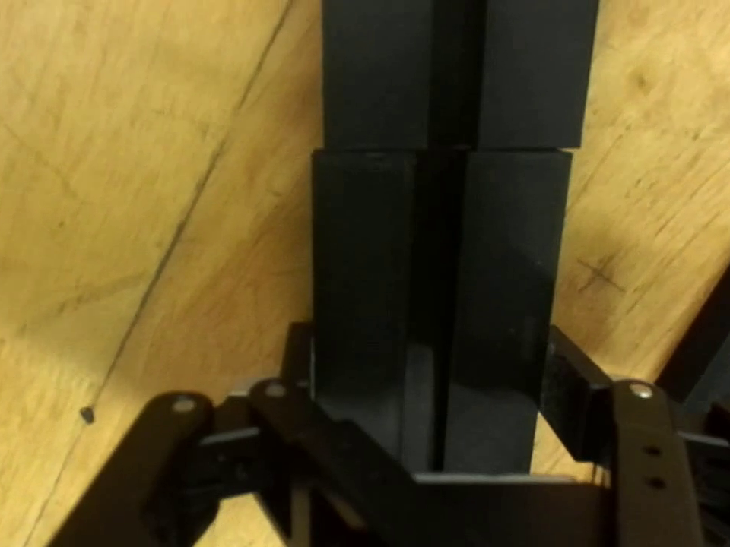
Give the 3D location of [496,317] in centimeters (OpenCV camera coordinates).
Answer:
(3.3, 1.1, 14.4)

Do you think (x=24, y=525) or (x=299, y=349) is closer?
(x=299, y=349)

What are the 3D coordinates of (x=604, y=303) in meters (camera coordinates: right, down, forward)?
(0.071, 0.009, 0.171)

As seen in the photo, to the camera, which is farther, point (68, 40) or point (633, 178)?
point (633, 178)

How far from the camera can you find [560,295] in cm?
17.0

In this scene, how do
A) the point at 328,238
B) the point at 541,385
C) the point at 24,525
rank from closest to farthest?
the point at 328,238 → the point at 541,385 → the point at 24,525

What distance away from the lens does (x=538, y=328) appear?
0.147 metres

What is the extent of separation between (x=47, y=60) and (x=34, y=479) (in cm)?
13.2

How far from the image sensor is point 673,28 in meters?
0.150

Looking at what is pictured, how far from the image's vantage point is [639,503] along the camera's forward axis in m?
0.084

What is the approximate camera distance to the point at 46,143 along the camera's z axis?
14.6cm

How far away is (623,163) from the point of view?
0.522ft

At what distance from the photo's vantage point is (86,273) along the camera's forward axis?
157mm

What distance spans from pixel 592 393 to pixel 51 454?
162mm

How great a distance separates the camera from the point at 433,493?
9.0 centimetres

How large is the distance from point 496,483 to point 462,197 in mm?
65

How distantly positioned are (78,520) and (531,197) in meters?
0.113

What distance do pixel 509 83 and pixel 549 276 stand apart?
0.157ft

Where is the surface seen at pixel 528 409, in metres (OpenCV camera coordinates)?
(0.043, 0.037, 0.154)

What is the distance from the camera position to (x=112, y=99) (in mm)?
144

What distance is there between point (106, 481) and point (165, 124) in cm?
9.5

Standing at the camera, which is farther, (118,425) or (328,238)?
(118,425)

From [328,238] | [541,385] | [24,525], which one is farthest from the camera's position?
[24,525]
